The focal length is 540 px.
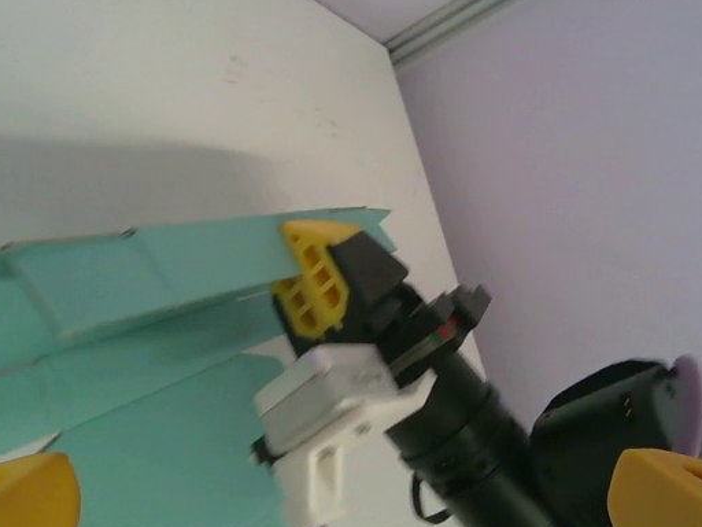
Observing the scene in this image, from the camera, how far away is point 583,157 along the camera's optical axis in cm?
74.2

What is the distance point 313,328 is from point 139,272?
87 millimetres

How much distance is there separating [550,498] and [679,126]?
63.2cm

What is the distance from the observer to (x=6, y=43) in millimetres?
298

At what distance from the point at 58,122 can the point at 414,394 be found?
25.8 centimetres

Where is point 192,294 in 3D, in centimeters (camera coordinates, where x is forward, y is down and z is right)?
(19.8, 1.2, -5.9)

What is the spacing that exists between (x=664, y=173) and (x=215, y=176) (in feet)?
1.896

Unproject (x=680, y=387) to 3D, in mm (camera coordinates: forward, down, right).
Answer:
(208, 48, 127)

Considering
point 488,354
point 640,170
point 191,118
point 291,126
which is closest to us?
point 191,118

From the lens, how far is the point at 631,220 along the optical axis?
0.713 metres

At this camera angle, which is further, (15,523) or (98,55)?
(98,55)

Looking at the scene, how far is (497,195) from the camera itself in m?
0.799

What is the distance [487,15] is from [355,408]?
0.744 meters

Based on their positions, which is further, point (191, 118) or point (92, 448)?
point (191, 118)

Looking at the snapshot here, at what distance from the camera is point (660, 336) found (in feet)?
2.290

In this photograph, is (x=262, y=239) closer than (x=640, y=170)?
Yes

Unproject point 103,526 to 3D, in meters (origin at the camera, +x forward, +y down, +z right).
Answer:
(0.259, 0.131, -0.124)

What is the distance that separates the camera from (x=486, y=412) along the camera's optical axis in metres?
0.240

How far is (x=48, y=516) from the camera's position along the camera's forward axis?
0.269ft

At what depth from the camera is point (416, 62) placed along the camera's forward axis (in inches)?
33.11

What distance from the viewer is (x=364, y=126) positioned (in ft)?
2.180

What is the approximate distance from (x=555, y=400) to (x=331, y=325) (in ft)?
0.344

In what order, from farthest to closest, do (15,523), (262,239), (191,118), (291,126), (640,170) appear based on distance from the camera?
(640,170) → (291,126) → (191,118) → (262,239) → (15,523)
